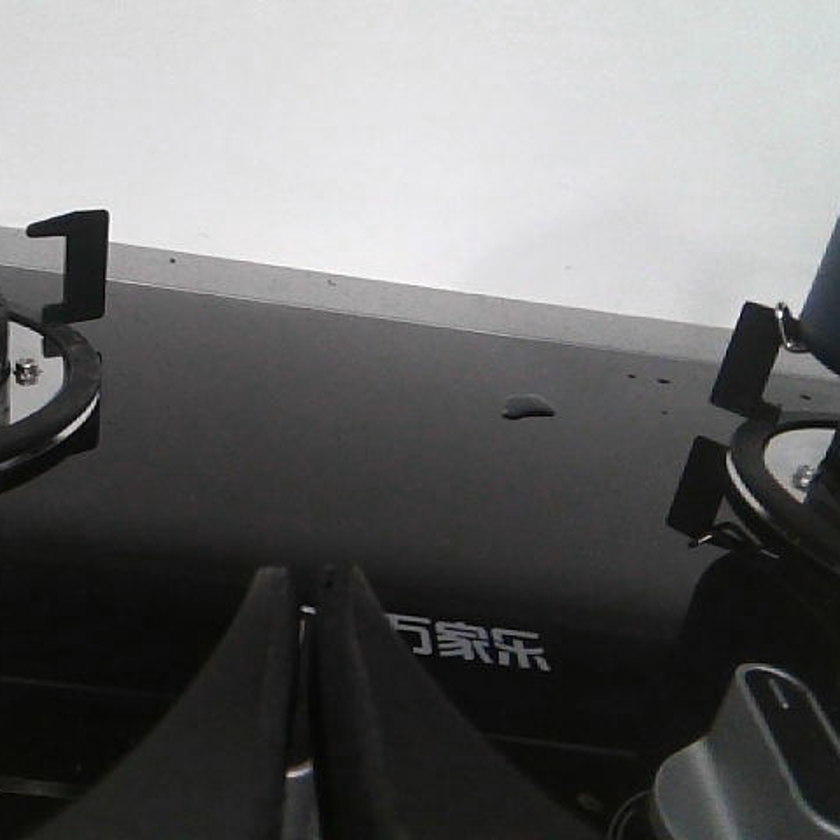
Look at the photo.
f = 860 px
- Imagine arms parked at each side of the frame. Which arm, left or right, would need to stretch more to reach the control knob seen at [762, 770]?
- Left.
- Were the control knob seen at [762, 770] moved across to the gripper's other side, would it appear left of the gripper in the image?
- Yes.
